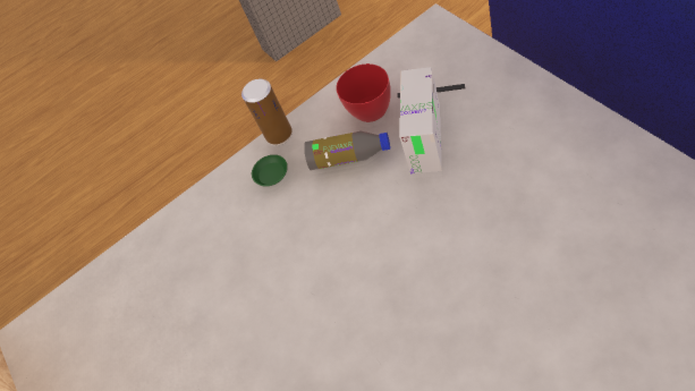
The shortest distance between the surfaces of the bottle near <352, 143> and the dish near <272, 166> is 4.2 centimetres.
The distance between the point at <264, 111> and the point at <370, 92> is 21.2 centimetres.
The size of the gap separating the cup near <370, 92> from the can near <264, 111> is 10.3 centimetres.
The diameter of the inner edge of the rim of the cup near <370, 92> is 9.3 centimetres.
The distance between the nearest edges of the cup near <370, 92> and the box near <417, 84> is 2.7 centimetres.
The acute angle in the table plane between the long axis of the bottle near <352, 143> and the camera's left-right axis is 3 deg.
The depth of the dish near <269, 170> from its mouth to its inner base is 1.1 centimetres.
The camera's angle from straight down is 36 deg.
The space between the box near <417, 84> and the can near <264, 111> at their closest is 22.1 centimetres.
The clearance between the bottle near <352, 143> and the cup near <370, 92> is 3.4 centimetres.
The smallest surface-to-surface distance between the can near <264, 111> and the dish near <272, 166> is 2.8 centimetres.
